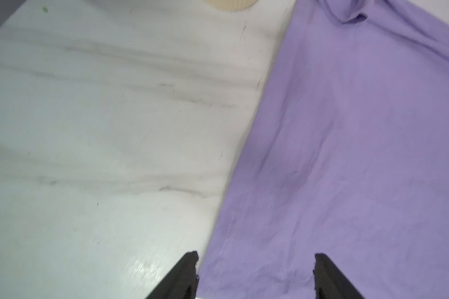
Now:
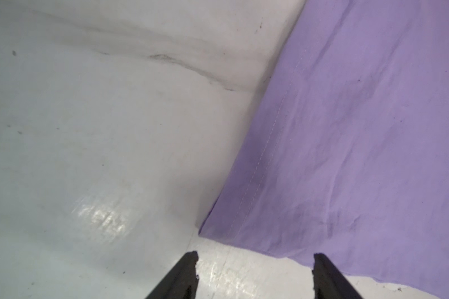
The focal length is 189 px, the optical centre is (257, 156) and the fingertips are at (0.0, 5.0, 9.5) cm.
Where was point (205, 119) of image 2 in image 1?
[190, 218]
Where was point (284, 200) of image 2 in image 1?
[247, 266]
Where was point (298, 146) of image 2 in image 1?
[253, 226]
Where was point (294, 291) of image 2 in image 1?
out of view
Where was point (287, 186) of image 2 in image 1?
[248, 256]
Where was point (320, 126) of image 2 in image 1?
[269, 209]
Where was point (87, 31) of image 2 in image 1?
[128, 184]
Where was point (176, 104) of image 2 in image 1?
[173, 213]
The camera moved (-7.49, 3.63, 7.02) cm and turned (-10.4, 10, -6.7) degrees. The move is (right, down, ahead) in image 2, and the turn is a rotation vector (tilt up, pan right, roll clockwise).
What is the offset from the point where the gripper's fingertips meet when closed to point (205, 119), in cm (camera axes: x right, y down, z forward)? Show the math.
Match in image 1: (190, 218)
Lens distortion: small
Without the rotation = (190, 218) rotated by (10.4, -10, 6.7) degrees = (148, 175)
Parallax in x = 148 − 205 = -57 px
Pixels from centre = 148 − 257 = -109 px
Depth = (focal length × move right − pixels from centre × move ahead) ÷ parallax = (189 × (-7.49) − (-109) × 7.02) ÷ (-57) = (-1415.61 − (-765.18)) ÷ (-57) = -650.43 ÷ (-57) = 11.4 cm
Right of the camera ≈ -3.2 cm
Down from the camera ≈ -2.1 cm
Offset = (right, down, depth) − fingertips = (-3.2, -2.1, 11.4) − (0.0, 5.0, 9.5) = (-3.2, -7.1, 1.9) cm
Between the fingers? no
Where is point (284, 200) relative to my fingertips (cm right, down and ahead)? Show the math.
Match in image 1: (247, 266)
Lens distortion: small
Without the rotation = (247, 266) rotated by (10.4, -10, 6.7) degrees = (205, 223)
Parallax in x = 205 − 284 = -79 px
Pixels from centre = 205 − 257 = -52 px
Depth = (focal length × move right − pixels from centre × move ahead) ÷ parallax = (189 × (-7.49) − (-52) × 7.02) ÷ (-79) = (-1415.61 − (-365.04)) ÷ (-79) = -1050.57 ÷ (-79) = 13.3 cm
Right of the camera ≈ 1.9 cm
Down from the camera ≈ 2.9 cm
Offset = (right, down, depth) − fingertips = (1.9, 2.9, 13.3) − (0.0, 5.0, 9.5) = (1.9, -2.1, 3.8) cm
Between the fingers? no
